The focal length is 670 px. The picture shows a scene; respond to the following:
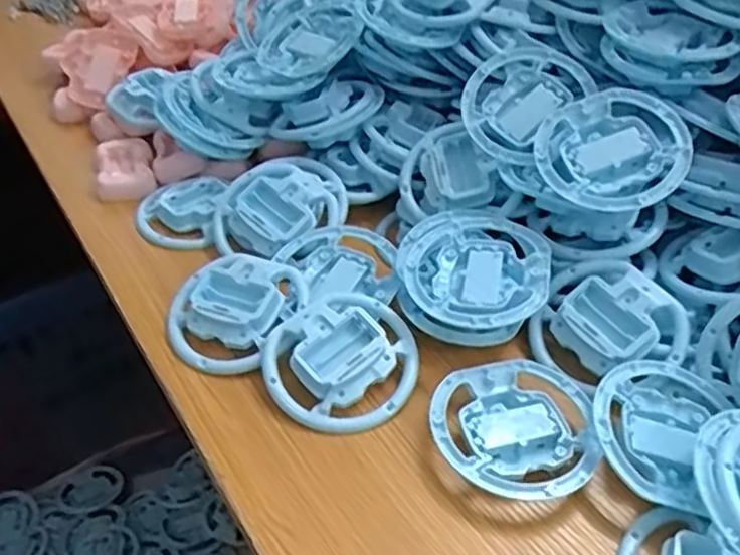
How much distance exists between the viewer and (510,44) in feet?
1.830

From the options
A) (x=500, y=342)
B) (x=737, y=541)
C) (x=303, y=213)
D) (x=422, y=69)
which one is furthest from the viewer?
(x=422, y=69)

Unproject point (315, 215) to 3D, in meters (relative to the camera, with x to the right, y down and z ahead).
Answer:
(-0.046, -0.052, 0.569)

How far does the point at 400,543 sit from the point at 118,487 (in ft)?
2.880

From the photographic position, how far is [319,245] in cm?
54.2

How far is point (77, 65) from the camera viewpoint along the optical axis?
2.409 feet

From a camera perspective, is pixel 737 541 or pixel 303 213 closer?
pixel 737 541

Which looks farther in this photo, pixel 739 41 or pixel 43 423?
pixel 43 423

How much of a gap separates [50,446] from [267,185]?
0.888 m

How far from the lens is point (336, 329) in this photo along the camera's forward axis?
18.02 inches

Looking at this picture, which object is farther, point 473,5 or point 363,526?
point 473,5

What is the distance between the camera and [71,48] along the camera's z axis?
30.31 inches

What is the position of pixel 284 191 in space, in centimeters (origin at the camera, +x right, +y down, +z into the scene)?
(-7.0, -7.0, 55.0)

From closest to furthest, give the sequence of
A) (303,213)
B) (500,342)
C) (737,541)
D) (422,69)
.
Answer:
1. (737,541)
2. (500,342)
3. (303,213)
4. (422,69)

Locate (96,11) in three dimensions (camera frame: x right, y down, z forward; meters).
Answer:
(-0.374, -0.363, 0.918)

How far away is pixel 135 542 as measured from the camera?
102.9cm

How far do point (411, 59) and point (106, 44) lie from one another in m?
0.350

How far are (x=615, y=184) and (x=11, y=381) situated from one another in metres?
0.954

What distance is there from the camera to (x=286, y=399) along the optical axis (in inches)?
17.44

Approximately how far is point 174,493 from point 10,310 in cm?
39.5

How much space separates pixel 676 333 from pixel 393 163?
276 millimetres

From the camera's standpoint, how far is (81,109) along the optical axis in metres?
0.722

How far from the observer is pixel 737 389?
0.431m
